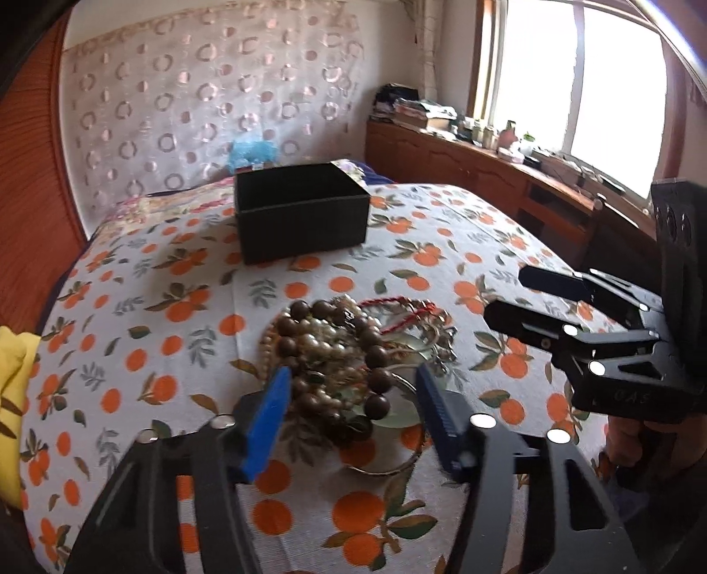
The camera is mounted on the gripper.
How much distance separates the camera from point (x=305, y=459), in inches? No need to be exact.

about 5 inches

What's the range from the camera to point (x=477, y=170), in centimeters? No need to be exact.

about 127 centimeters

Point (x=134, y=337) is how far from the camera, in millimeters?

about 172 millimeters

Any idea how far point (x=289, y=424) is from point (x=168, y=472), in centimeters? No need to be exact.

about 10 centimeters

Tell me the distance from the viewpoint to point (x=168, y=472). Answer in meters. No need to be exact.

about 0.05 meters

